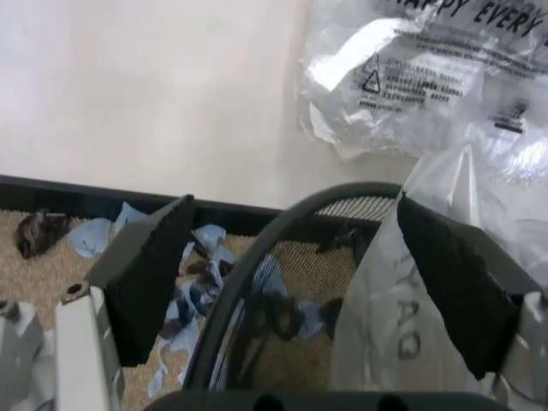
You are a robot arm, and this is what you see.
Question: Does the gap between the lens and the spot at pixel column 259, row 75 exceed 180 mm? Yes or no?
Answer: Yes.

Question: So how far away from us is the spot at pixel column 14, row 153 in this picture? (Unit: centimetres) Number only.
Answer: 37

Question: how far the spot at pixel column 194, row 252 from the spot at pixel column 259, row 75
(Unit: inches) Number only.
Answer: 9

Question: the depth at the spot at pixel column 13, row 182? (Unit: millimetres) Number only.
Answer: 395

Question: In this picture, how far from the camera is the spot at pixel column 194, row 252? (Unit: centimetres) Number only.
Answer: 43

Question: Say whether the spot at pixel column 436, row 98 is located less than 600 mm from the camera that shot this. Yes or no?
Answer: Yes.

